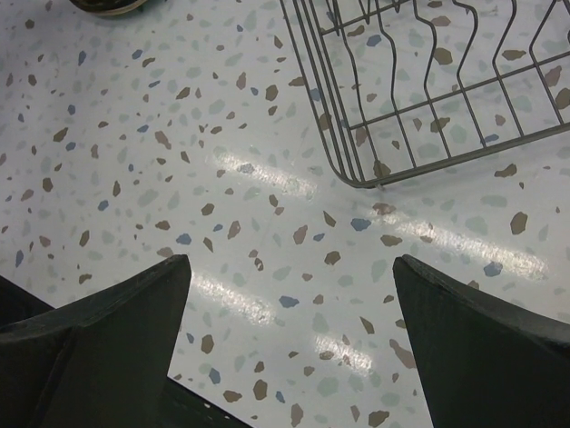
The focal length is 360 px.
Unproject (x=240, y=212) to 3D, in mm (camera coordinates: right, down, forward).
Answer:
(-46, -2, 379)

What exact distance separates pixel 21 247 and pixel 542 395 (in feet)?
1.806

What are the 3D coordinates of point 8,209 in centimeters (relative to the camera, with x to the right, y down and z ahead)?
(-36.5, -0.6, 47.4)

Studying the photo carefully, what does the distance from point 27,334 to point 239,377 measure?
0.315 m

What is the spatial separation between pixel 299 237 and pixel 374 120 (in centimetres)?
13.8

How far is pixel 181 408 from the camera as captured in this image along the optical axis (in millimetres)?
358

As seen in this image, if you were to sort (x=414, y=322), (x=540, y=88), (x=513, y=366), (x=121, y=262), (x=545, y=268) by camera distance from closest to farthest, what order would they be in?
(x=513, y=366) → (x=414, y=322) → (x=545, y=268) → (x=540, y=88) → (x=121, y=262)

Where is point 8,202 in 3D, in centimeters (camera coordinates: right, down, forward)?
(-36.6, -1.6, 47.7)

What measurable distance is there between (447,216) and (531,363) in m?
0.280

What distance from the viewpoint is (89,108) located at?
464 millimetres

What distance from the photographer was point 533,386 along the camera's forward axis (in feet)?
0.202

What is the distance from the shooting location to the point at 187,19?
17.45 inches

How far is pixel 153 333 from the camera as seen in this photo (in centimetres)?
11.3

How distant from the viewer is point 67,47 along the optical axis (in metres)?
0.494

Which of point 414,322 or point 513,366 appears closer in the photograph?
point 513,366

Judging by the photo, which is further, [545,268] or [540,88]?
[540,88]

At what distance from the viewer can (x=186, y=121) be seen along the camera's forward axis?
41.8cm

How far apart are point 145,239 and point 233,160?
135mm

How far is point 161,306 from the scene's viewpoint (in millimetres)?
119

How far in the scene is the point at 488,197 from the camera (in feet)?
1.027

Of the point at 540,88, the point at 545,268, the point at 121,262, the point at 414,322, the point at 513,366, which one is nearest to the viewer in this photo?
the point at 513,366

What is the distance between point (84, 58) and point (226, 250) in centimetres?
33.8

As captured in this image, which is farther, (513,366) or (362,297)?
(362,297)
